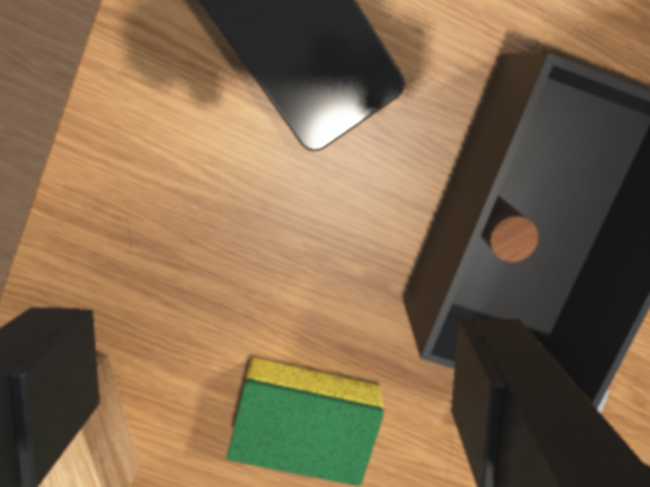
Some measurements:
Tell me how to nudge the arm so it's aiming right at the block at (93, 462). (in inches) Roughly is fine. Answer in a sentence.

Shift 5 inches left and 6 inches down.

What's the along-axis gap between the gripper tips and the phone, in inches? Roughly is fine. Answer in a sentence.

That'd be 9 inches.

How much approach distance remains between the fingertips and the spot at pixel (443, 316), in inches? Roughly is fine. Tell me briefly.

Still 7 inches.

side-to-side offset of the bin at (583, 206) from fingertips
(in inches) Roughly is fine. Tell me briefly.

6 inches right, more or less.

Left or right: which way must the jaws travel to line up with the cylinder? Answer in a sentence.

It's right for the cylinder.

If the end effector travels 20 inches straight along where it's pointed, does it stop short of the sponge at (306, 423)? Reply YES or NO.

NO.

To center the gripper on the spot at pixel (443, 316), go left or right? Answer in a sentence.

It's right for the spot at pixel (443, 316).

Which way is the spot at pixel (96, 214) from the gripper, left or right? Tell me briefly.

Left.

